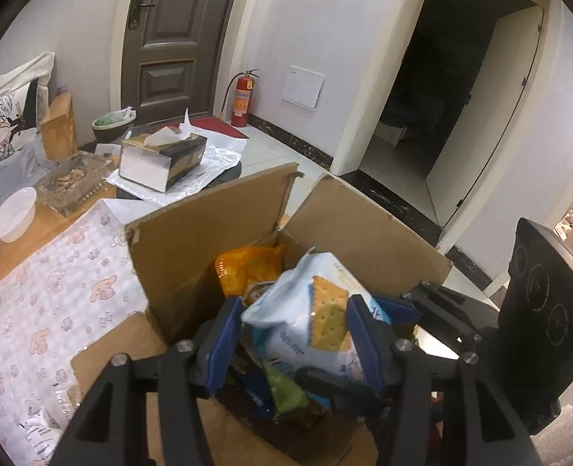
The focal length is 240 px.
Which has the lower depth value, the surface at x=309, y=276 or the surface at x=177, y=155? Answer: The surface at x=309, y=276.
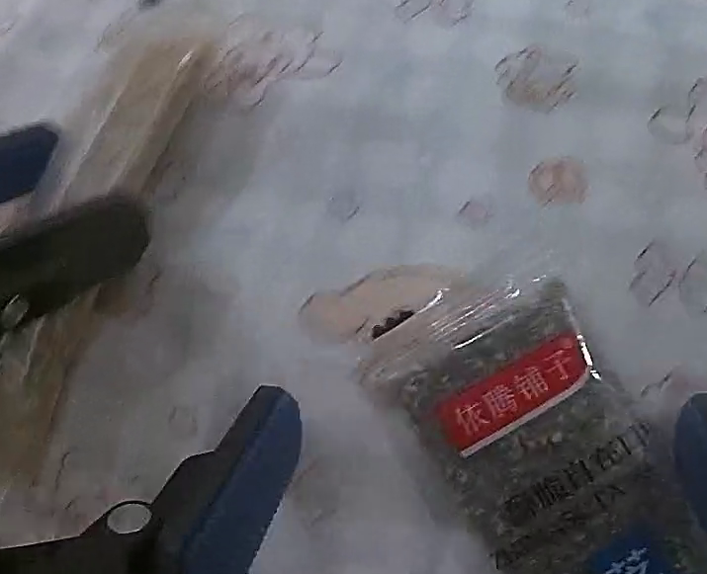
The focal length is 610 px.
Which has the lower depth value, the surface at x=396, y=345 or the surface at x=669, y=468? Answer: The surface at x=669, y=468.
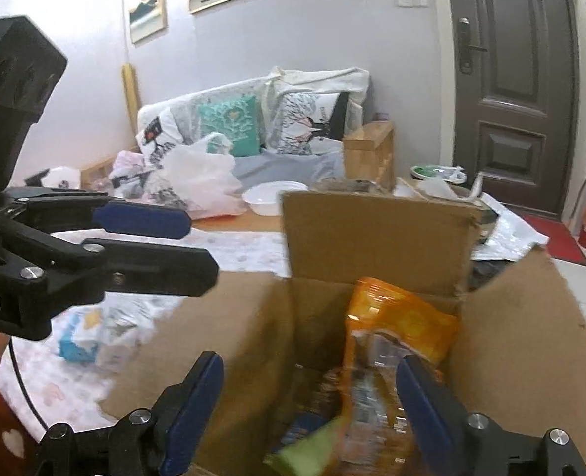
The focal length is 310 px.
Which has the lower depth value, the surface at x=477, y=155 or the surface at x=201, y=172? Answer: The surface at x=201, y=172.
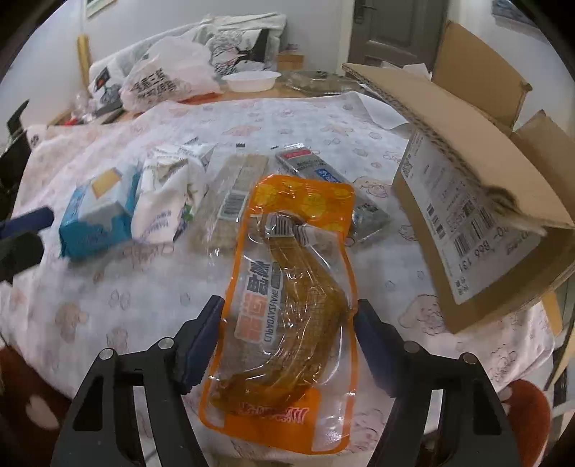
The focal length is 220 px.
Which has the lower depth value, the surface at x=364, y=358 or the surface at x=373, y=64? Answer: The surface at x=364, y=358.
